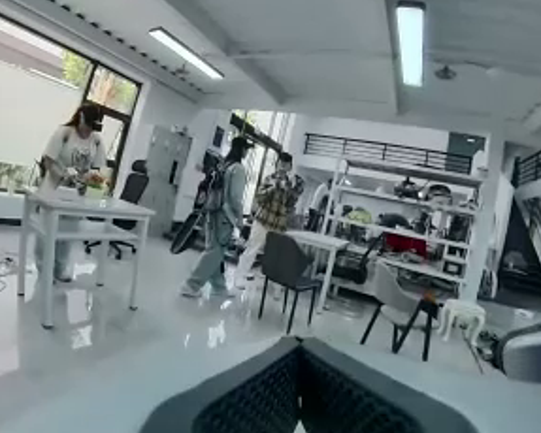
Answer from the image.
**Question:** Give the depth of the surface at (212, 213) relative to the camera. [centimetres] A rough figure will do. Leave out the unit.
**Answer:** 265

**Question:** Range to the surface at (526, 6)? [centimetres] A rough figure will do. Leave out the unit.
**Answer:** 133

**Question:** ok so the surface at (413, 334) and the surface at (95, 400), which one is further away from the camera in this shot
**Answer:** surface at (413, 334)

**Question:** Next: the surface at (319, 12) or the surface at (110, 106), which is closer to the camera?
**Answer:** surface at (319, 12)

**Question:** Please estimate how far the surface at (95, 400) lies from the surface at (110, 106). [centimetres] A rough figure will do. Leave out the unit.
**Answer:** 454

